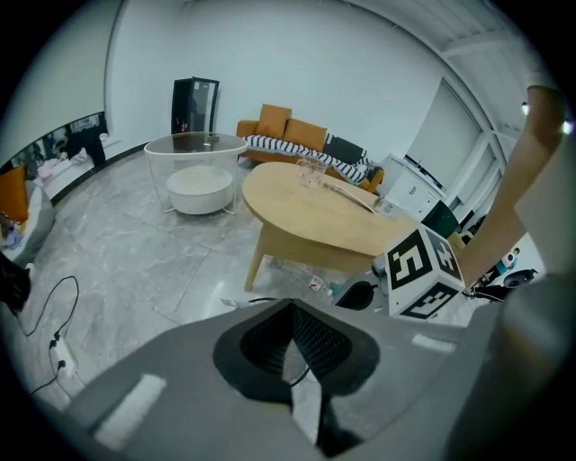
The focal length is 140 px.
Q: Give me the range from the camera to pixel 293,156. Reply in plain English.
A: 1325 mm or so.
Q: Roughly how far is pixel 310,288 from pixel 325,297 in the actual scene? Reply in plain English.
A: Roughly 96 mm in a straight line.
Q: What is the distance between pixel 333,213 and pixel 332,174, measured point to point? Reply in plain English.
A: Around 1218 mm.
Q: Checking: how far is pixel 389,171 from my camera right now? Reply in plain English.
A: About 1648 mm.
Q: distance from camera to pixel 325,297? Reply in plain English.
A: Around 672 mm.
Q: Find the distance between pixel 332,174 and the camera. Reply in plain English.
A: Roughly 1398 mm.
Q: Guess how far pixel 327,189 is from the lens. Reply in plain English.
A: Somewhere near 515 mm.
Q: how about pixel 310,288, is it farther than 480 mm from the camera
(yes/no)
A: yes
